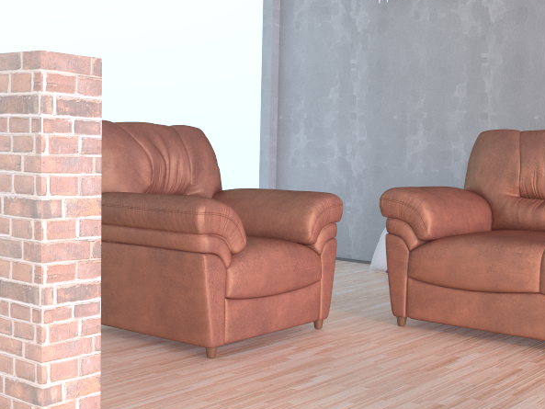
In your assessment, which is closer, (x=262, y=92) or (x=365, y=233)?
(x=365, y=233)

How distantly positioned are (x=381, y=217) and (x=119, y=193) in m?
2.89

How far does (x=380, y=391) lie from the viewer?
275cm

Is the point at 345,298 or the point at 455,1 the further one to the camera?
the point at 455,1

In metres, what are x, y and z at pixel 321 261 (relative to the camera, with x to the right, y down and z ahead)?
(0.22, 0.25, 3.63)

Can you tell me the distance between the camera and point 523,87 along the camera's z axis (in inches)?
202

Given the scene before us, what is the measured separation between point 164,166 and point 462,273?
143 cm

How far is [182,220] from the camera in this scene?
3065 millimetres

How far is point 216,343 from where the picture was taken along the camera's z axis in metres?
3.14

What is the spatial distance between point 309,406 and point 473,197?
194cm

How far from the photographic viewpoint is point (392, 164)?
228 inches

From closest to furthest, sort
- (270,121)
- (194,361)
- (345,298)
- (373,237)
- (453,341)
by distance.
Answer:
1. (194,361)
2. (453,341)
3. (345,298)
4. (373,237)
5. (270,121)

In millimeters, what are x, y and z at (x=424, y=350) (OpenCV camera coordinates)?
(629, 607, 3332)

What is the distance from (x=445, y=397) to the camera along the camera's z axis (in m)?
2.69

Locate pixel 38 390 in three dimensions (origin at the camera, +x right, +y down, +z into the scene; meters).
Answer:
(-0.65, 0.52, 2.32)

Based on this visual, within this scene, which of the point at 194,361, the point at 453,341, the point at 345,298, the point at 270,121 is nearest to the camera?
the point at 194,361

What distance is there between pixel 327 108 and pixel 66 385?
410 cm

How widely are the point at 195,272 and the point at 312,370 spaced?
0.57 metres

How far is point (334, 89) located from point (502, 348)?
313cm

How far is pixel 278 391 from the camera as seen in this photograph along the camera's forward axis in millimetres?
2735

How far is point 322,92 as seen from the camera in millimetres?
6173

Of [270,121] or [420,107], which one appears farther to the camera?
[270,121]

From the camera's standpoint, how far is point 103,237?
3399mm
